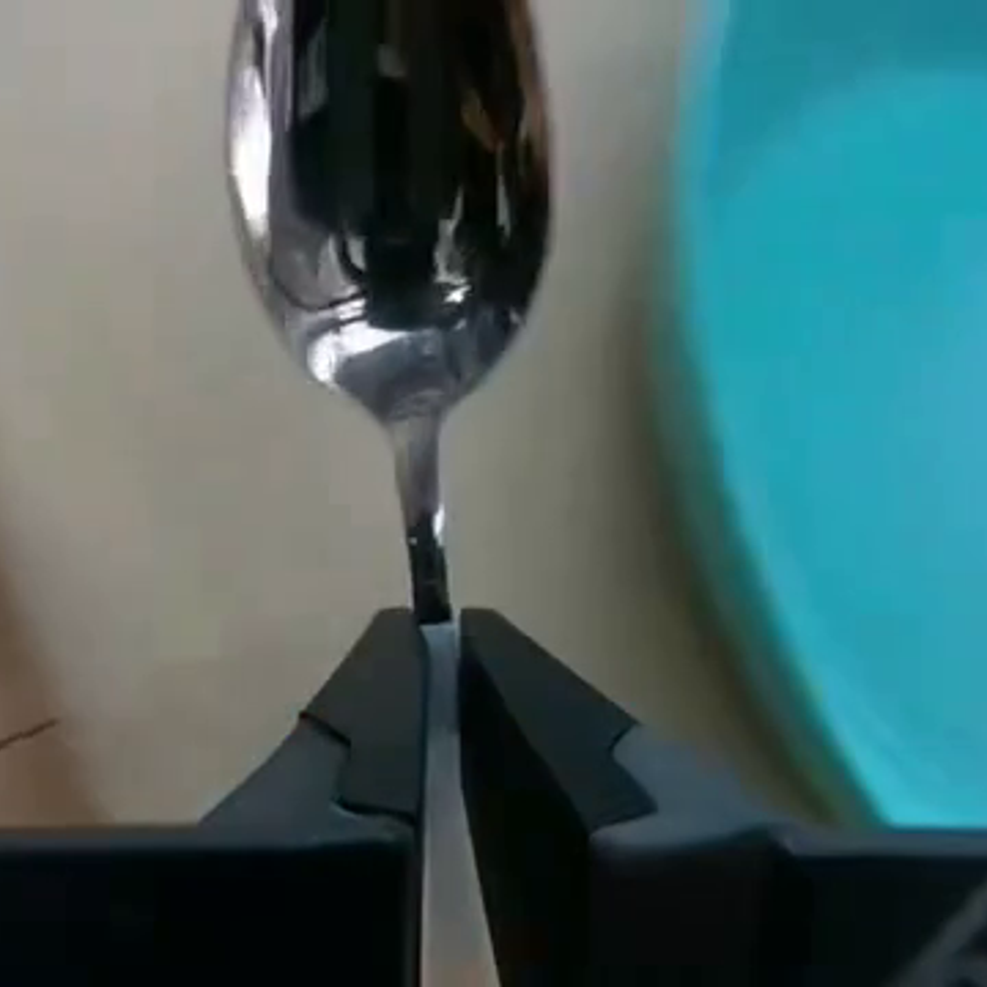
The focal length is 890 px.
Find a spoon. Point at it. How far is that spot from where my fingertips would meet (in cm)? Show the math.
Where the fingertips would meet: pixel (461, 656), depth ≈ 11.0 cm
Spoon: pixel (387, 168), depth ≈ 10.3 cm
Ahead = object depth − fingertip depth = 10.3 − 11.0 = -0.7 cm
Right of the fingertips ≈ -0.9 cm
Down from the fingertips ≈ -5.8 cm
Straight-line distance = √(ahead² + right² + down²) = √((-0.7)² + (-0.9)² + (-5.8)²) = 5.9 cm
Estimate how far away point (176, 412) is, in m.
0.136
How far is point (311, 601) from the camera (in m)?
0.140
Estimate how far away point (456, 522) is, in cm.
15.1
